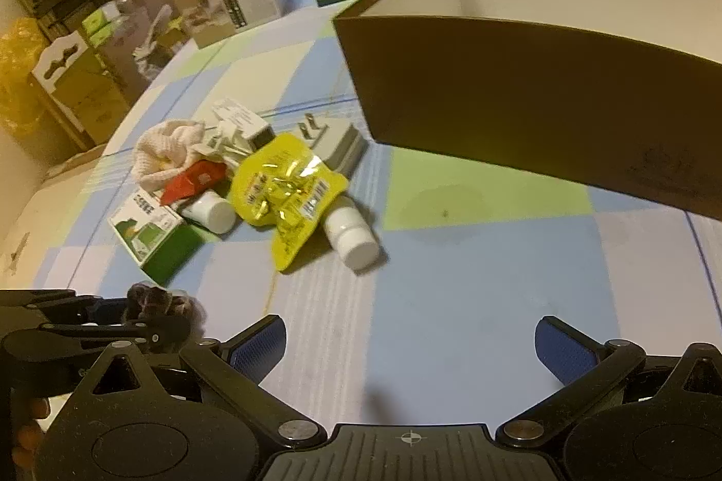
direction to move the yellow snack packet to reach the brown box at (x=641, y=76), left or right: right
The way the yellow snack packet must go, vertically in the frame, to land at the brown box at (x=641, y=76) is up.
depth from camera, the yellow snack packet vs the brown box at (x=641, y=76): farther
